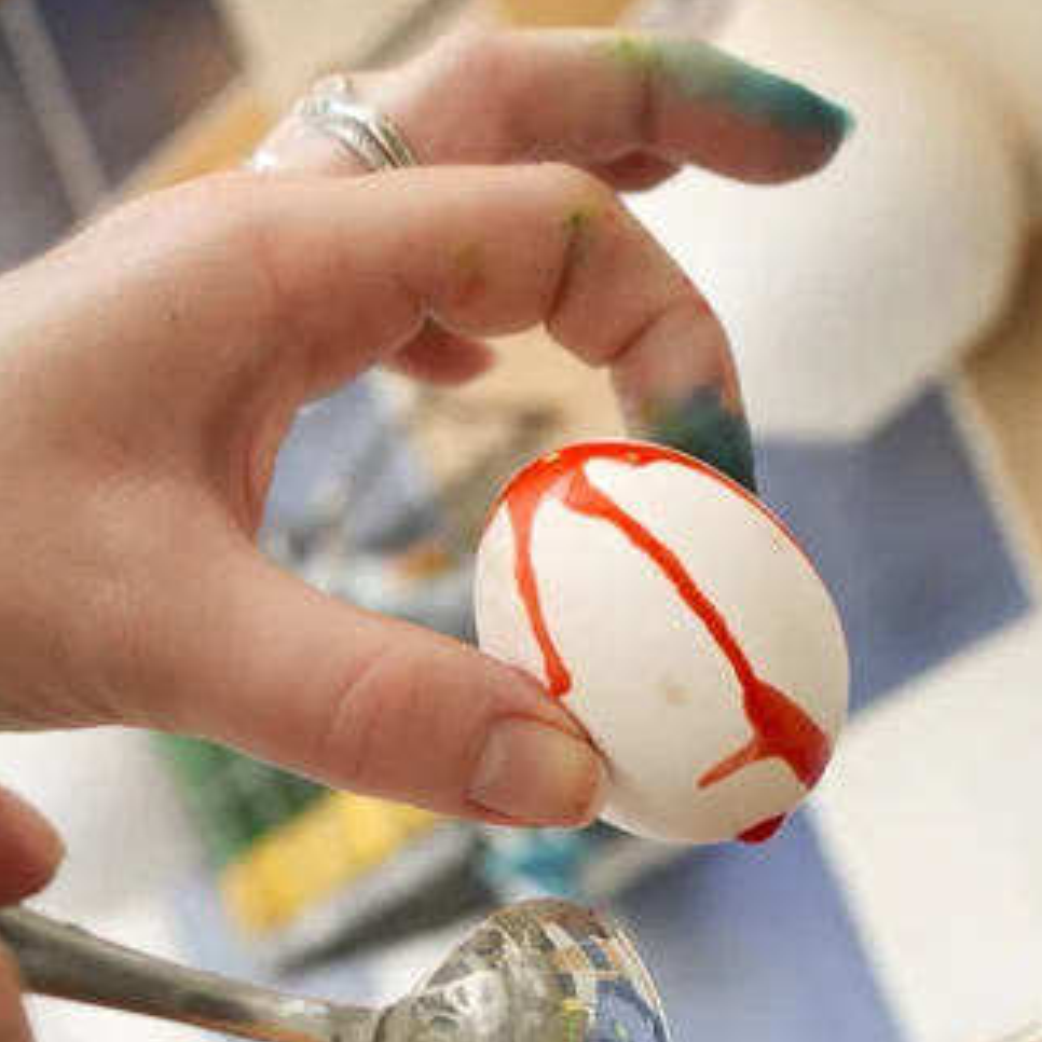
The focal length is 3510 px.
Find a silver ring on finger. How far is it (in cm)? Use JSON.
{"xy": [354, 124], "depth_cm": 52.9}
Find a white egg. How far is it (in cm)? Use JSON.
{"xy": [668, 635], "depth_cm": 47.2}
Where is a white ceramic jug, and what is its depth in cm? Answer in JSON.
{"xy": [859, 221], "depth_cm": 79.8}
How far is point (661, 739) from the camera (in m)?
0.473
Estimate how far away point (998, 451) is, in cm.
90.0
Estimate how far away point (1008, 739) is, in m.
0.913
